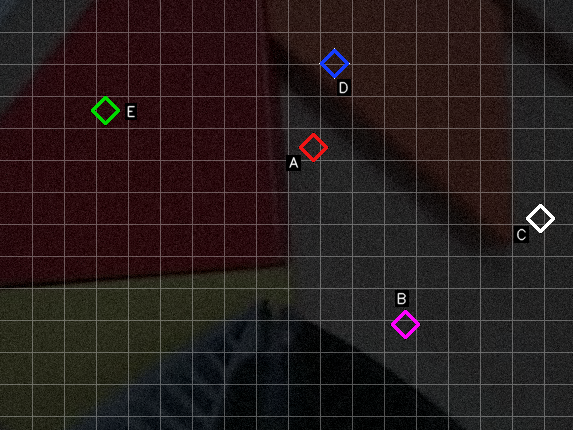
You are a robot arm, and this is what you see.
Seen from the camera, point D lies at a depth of 115 millimetres.
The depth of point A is 123 millimetres.
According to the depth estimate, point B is 125 millimetres from the camera.
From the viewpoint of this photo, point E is 120 millimetres away.
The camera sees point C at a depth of 120 millimetres.
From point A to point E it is 31 millimetres.
